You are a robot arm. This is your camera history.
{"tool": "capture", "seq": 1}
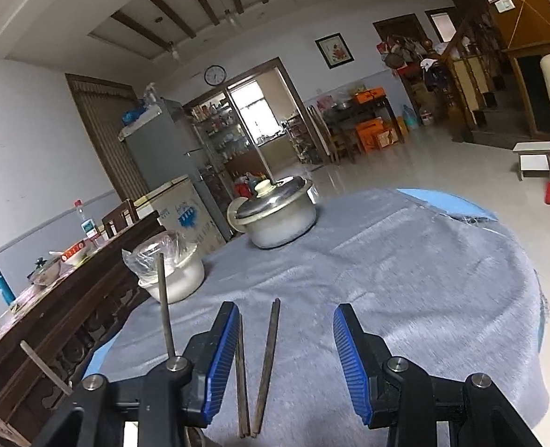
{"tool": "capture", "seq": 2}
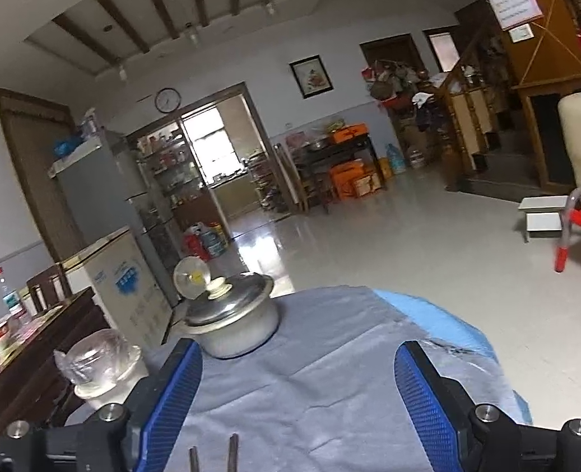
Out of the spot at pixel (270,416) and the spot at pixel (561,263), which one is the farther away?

the spot at pixel (561,263)

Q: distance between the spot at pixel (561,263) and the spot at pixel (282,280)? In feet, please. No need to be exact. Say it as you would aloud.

seven feet

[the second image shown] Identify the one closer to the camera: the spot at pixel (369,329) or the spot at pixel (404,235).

the spot at pixel (369,329)

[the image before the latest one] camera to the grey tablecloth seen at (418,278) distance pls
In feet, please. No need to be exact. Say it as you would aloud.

one foot

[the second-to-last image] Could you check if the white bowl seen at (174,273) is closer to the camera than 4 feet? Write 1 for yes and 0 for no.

1

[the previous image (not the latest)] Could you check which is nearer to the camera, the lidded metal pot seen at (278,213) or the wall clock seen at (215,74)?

the lidded metal pot

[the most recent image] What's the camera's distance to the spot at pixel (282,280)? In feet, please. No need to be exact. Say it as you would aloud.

nine feet

